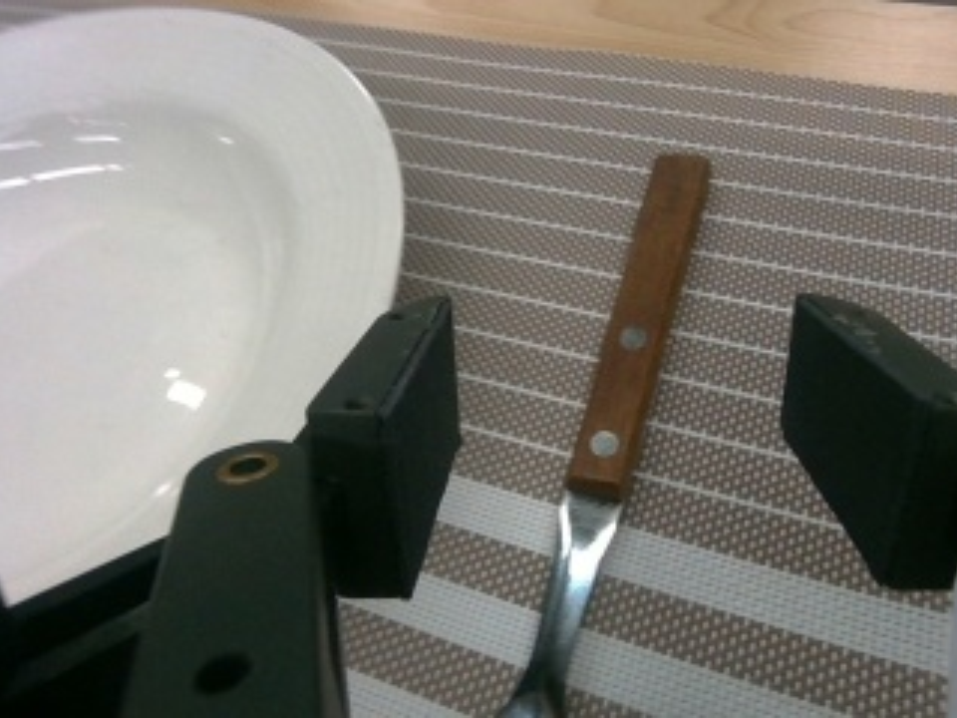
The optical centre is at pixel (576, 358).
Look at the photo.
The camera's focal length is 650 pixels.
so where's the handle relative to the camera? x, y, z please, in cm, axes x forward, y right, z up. (14.4, 0.8, -1.8)
